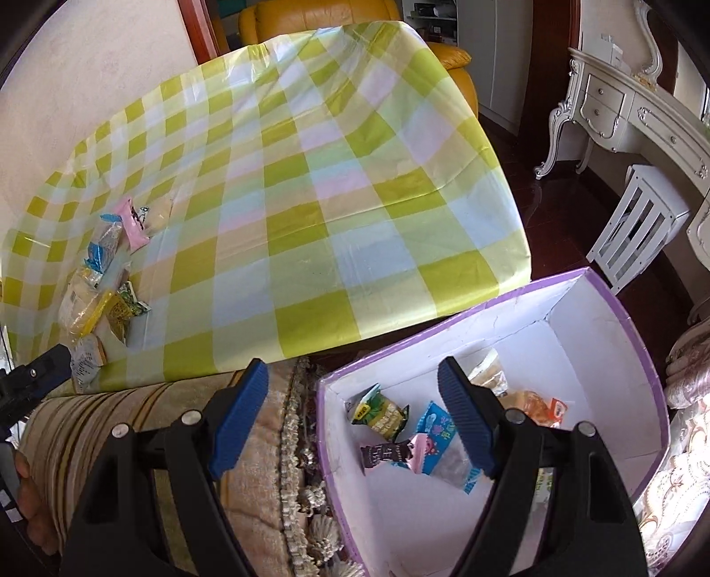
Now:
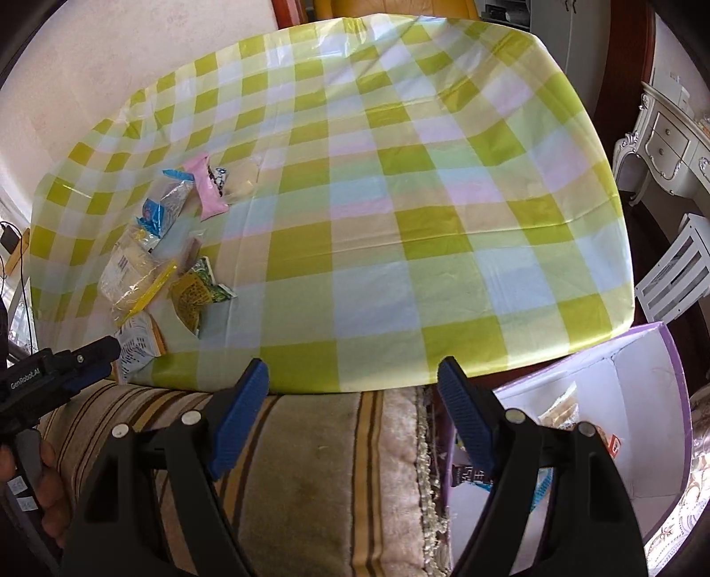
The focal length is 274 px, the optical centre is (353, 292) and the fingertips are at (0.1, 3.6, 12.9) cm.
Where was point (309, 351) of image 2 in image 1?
[194, 343]
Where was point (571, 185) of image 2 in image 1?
[439, 152]
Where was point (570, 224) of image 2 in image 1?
[442, 189]
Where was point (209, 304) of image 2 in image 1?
[132, 318]
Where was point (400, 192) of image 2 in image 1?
[273, 200]
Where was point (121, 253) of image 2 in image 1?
[72, 289]
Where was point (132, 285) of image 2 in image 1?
[80, 312]
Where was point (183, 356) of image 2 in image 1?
[118, 363]
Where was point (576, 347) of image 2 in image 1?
[450, 308]
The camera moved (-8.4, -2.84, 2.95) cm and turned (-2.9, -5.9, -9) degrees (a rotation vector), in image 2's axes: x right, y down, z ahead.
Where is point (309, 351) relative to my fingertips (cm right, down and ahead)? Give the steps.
In image 1: (194, 343)
Lens distortion: too large to triangulate
Depth by eye ≈ 18.1 cm
Right of the camera = (x - centre x) · depth / focal length = (309 - 353) · 18.1 / 274 = -2.9 cm
Down from the camera = (y - centre y) · depth / focal length = (351 - 292) · 18.1 / 274 = 3.9 cm
Offset = (right, down, depth) - fingertips = (-2.9, 3.9, 18.1) - (0.1, 3.6, 12.9) = (-3.0, 0.3, 5.2) cm
Is that point where the fingertips would close? no
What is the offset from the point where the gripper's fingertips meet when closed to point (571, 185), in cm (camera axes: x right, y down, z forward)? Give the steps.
In image 1: (439, 152)
Lens distortion: too large to triangulate
Depth by eye ≈ 19.1 cm
Right of the camera ≈ 21.5 cm
Down from the camera ≈ -10.6 cm
Offset = (right, down, depth) - fingertips = (21.5, -10.6, 19.1) - (0.1, 3.6, 12.9) = (21.4, -14.2, 6.2) cm
Is that point where the fingertips would close? no
